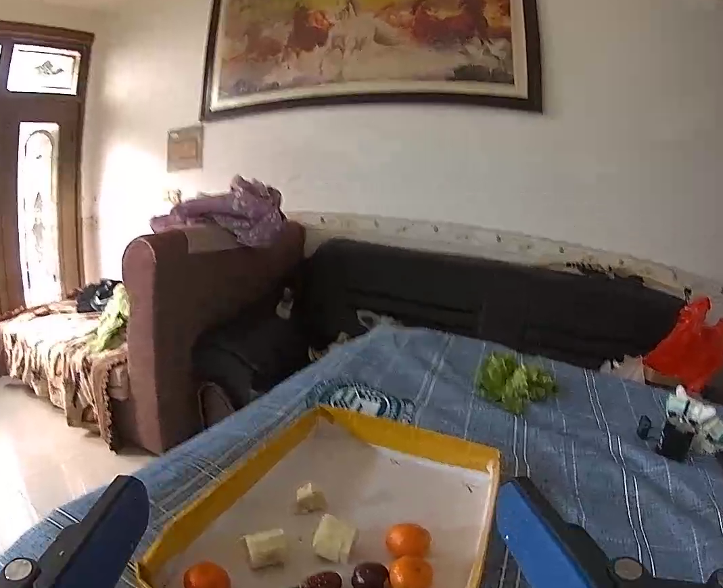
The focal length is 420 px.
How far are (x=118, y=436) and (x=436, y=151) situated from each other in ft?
6.333

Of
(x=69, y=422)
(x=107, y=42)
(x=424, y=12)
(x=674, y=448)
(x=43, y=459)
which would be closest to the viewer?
(x=674, y=448)

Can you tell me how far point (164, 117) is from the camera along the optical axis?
2.399 m

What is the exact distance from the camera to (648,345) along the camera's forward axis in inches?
54.94

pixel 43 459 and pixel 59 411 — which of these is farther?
pixel 59 411

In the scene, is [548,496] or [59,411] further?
[59,411]

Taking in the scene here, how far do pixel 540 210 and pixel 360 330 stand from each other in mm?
976

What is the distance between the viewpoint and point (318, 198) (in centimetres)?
212.8

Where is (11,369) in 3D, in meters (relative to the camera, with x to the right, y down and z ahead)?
(-2.091, 0.369, 1.808)

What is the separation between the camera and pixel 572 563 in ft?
0.208

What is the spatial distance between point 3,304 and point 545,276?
3.357 metres

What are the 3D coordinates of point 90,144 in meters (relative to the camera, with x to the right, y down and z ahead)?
(-2.147, -1.322, 2.722)

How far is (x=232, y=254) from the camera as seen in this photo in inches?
61.98

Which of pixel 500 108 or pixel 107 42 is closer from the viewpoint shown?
pixel 500 108

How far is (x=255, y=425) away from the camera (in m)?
0.475

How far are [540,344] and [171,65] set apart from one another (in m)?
2.752

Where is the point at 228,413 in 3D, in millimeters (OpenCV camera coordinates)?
(-498, 444, 1460)

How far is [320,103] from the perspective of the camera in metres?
2.008

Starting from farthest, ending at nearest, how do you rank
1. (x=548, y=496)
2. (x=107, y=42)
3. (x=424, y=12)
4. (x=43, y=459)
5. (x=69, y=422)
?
(x=107, y=42) > (x=424, y=12) > (x=69, y=422) > (x=43, y=459) > (x=548, y=496)

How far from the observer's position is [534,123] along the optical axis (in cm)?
166.5

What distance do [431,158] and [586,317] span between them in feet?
3.235

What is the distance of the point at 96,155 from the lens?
2703mm

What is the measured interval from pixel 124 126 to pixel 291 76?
4.768 feet
